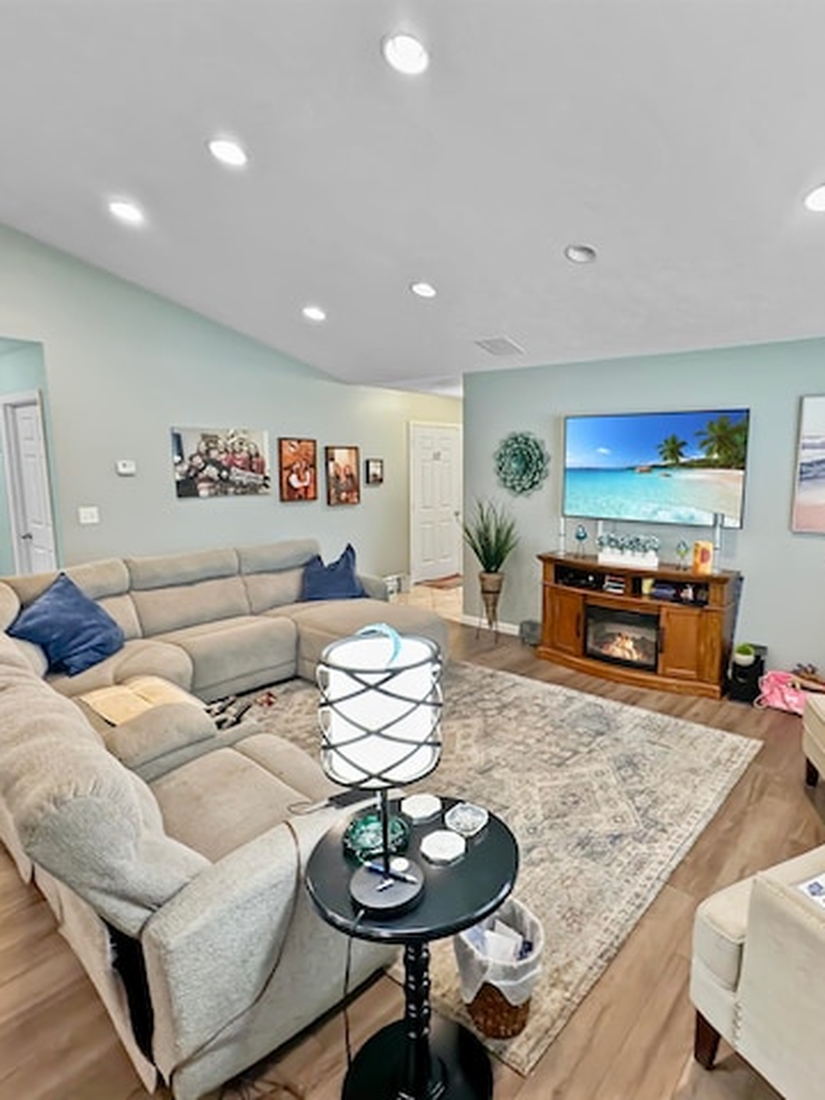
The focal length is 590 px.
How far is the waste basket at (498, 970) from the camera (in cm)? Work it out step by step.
Opposite edges: (495, 912), (513, 1038)
Physical span ≈ 34.6 cm
Apparent span = √((513 − 495)² + (1038 − 912)²) = 127 px
Depth = focal length × physical span ÷ apparent span = 590 × 34.6 ÷ 127 = 160.7 cm
